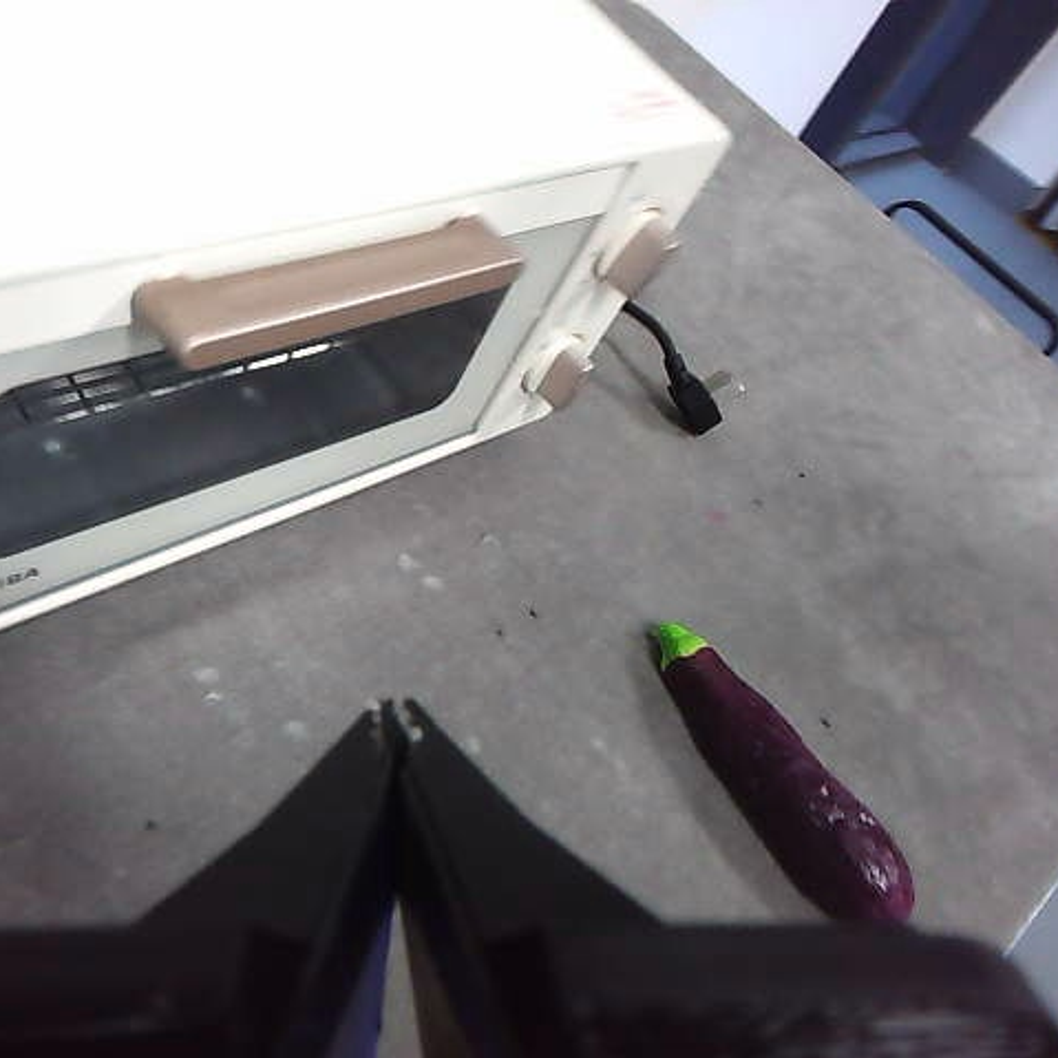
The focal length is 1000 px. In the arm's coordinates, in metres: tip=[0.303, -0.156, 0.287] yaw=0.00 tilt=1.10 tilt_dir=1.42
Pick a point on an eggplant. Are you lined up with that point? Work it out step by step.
Eggplant: pixel (811, 822)
Where the gripper would land if it went straight down: below the picture
Offset right in the picture ~ 0.265 m
Offset up in the picture ~ 0.138 m
Picture right, in the arm's axes = (cos(yaw), sin(yaw)) = (cos(0.00), sin(0.00)) = (1.000, 0.000)
Picture up, in the arm's axes = (-sin(yaw), cos(yaw)) = (0.000, 1.000)
Move = offset right * picture right + offset up * picture up = 0.265 * (1.000, 0.000) + 0.138 * (0.000, 1.000) = (0.265, 0.138) m
New position = tip + move = (0.303, -0.156) + (0.265, 0.138) = (0.568, -0.018) m
Distance to move = sqrt(0.265**2 + 0.138**2) = 0.299 m
Lined up (within 0.02 m)? 0.299 >= 0.02, so no
